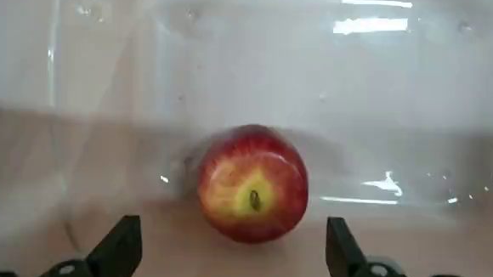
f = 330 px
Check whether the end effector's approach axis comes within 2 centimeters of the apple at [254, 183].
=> Yes.
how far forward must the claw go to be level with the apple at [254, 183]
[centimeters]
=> 4.6 centimeters.
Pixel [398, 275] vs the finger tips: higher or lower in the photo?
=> Lower.
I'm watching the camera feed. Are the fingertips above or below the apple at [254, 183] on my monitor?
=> Below.
